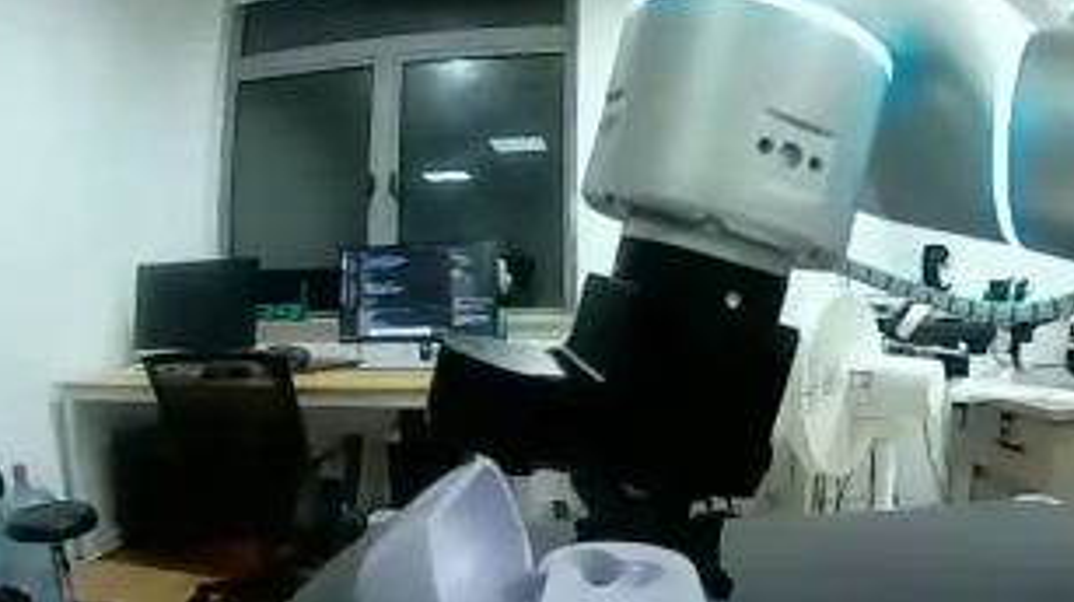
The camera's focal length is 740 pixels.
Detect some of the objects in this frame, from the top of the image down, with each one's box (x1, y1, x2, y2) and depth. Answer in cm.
computer monitor: [339, 242, 497, 343], 236.9 cm
computer monitor: [133, 256, 259, 354], 241.6 cm
computer monitor: [259, 266, 343, 318], 302.1 cm
white fan: [780, 294, 948, 486], 119.6 cm

